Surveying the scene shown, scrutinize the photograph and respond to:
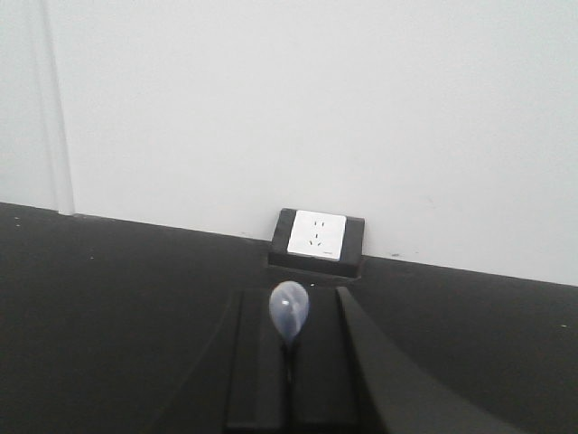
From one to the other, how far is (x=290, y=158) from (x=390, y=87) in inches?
7.57

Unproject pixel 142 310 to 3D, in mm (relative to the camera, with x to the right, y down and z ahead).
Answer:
(-188, 139, 578)

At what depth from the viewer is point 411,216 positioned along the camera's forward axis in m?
0.723

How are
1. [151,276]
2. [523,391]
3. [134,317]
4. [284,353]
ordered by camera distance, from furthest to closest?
[151,276]
[134,317]
[523,391]
[284,353]

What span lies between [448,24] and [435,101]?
0.342 feet

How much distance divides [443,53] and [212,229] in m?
0.478

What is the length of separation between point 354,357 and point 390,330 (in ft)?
1.677

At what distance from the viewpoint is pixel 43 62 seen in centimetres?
77.5

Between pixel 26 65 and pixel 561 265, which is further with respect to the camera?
pixel 26 65

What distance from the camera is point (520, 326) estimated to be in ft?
1.925

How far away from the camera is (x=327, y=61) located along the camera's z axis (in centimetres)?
67.1

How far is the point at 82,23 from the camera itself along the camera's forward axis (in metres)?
0.736

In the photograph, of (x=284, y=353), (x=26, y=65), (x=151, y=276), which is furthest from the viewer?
(x=26, y=65)

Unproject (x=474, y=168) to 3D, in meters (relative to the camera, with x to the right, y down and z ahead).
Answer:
(0.281, -0.051, 0.675)

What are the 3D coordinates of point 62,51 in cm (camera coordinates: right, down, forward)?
(-38.1, -25.7, 76.1)

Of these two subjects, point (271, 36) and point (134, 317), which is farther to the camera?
point (271, 36)

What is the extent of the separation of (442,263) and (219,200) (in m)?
0.396

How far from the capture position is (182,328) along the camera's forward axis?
0.546 m

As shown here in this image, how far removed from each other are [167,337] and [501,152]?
52.8 centimetres

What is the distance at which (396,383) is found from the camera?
7.7cm

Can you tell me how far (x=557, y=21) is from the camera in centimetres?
58.7

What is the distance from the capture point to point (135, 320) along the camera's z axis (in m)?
0.558
